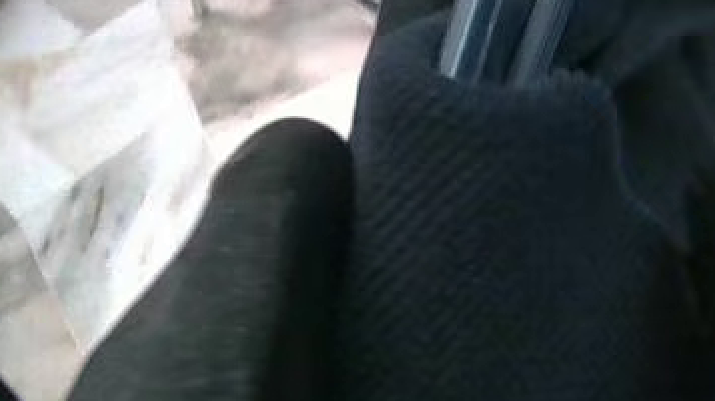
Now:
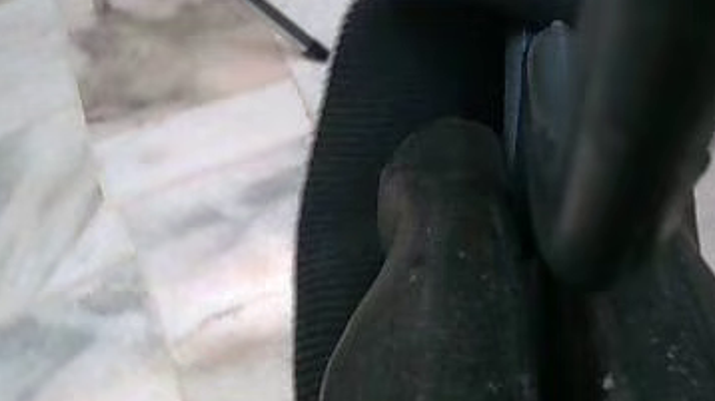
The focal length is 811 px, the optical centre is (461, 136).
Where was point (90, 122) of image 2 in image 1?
[204, 120]
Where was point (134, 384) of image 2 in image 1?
hidden
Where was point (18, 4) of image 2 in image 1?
[127, 19]
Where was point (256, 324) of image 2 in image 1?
hidden
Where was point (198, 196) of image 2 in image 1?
hidden
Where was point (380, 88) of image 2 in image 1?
moved
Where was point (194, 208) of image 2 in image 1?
hidden
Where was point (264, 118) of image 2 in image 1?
hidden
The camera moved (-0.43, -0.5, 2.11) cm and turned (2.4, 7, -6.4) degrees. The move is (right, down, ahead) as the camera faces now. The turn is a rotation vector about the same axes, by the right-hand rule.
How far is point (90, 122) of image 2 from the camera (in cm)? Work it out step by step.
Same point in image 1: (204, 120)
Lens distortion: small
Without the rotation = (204, 120) rotated by (-2.4, -7, 6.4) degrees = (92, 118)
Disparity in y = 118 - 122 = -4 px, too small to triangulate
Depth ~ 114.5 cm
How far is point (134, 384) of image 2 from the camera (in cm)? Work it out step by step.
Same point in image 1: hidden, so can't triangulate
Depth ~ 91.5 cm
